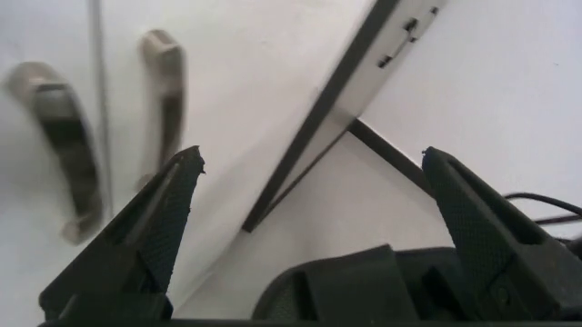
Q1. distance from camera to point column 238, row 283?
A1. roughly 760 millimeters

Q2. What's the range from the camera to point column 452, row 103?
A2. roughly 1090 millimeters

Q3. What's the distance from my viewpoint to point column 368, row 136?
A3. roughly 1353 millimeters

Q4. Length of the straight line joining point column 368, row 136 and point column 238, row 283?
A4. roughly 890 millimeters

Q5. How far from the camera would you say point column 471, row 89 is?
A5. roughly 1043 millimeters

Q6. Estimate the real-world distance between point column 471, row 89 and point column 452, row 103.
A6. roughly 75 millimeters

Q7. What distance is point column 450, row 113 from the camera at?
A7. roughly 1127 millimeters

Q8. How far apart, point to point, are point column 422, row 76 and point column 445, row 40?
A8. roughly 133 millimeters

